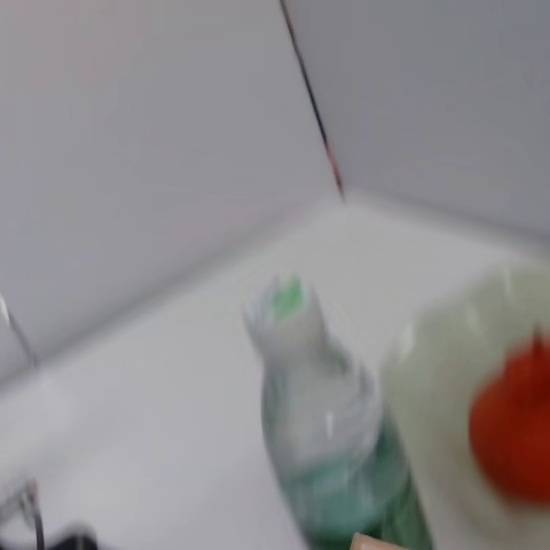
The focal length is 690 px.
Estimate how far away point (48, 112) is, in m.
0.706
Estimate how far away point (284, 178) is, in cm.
81.8
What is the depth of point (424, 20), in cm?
57.4
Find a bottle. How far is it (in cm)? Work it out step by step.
Location: (331, 445)
Edge pixels: (266, 446), (383, 404)
Span in pixels = sqrt((383 - 266)^2 + (446 - 404)^2) = 124 px
Physical span ≈ 5.6 cm
Depth = focal length * physical span / span in pixels = 690 * 5.6 / 124 = 31.2 cm
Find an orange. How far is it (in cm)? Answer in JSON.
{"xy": [535, 418], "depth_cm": 36.7}
